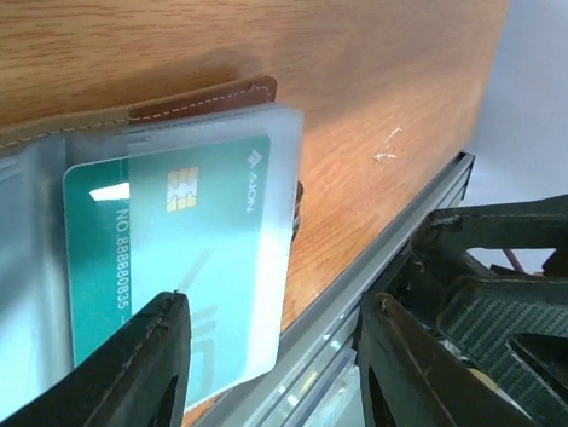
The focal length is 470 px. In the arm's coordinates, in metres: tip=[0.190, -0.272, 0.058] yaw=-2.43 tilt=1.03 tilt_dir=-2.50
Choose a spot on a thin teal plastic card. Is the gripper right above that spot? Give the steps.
Thin teal plastic card: at (169, 220)
Spot straight below the gripper: (146, 255)
Error right in the image ≈ 0.008 m
Error up in the image ≈ 0.006 m
Image right, in the arm's axes = (cos(yaw), sin(yaw)) = (cos(-2.43), sin(-2.43)) = (-0.757, -0.653)
Image up, in the arm's axes = (-sin(yaw), cos(yaw)) = (0.653, -0.757)
Move = error right * image right + error up * image up = 0.008 * (-0.757, -0.653) + 0.006 * (0.653, -0.757) = (-0.002, -0.010) m
Target = tip + move = (0.190, -0.272) + (-0.002, -0.010) = (0.188, -0.282) m
Distance to move = sqrt((-0.002)^2 + (-0.010)^2) = 0.010 m
Lined up (within 0.02 m)? 0.010 < 0.02, so yes
